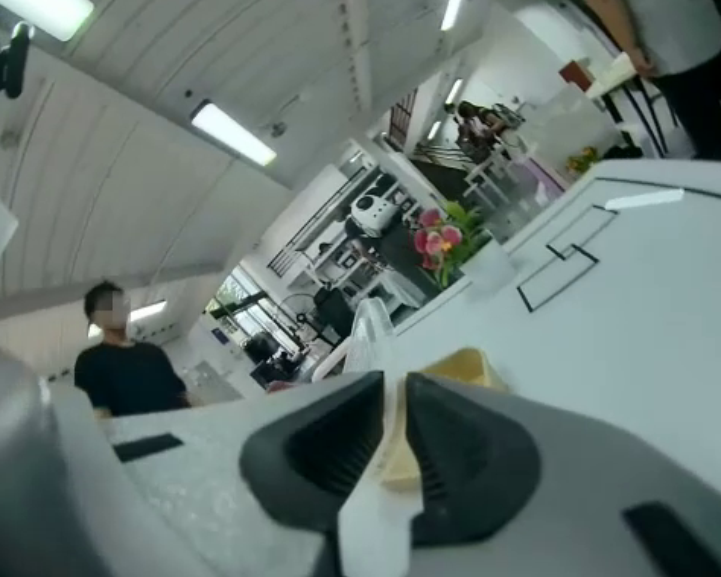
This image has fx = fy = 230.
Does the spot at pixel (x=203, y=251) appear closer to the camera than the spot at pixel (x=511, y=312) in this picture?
no
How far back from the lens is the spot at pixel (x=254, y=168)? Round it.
about 2.6 m
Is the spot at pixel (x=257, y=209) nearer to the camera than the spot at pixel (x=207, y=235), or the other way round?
the spot at pixel (x=207, y=235)
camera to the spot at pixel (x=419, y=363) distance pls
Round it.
about 0.3 m
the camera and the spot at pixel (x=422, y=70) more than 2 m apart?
yes
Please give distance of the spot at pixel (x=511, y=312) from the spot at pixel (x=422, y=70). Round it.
about 4.7 m
